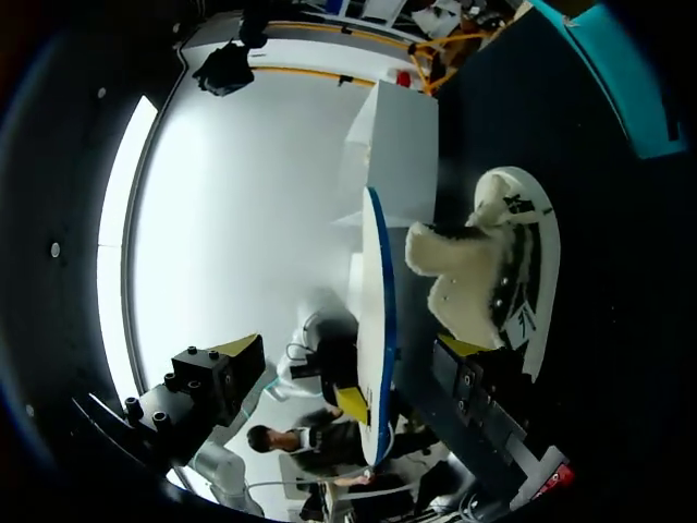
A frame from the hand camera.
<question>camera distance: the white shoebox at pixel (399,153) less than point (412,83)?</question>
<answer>yes</answer>
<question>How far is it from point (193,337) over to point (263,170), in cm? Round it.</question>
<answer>141cm</answer>
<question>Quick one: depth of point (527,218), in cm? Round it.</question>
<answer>15cm</answer>
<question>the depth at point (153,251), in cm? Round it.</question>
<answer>134cm</answer>
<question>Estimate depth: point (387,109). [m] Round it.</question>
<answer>0.37m</answer>
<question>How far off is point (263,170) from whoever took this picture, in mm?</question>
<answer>1534mm</answer>
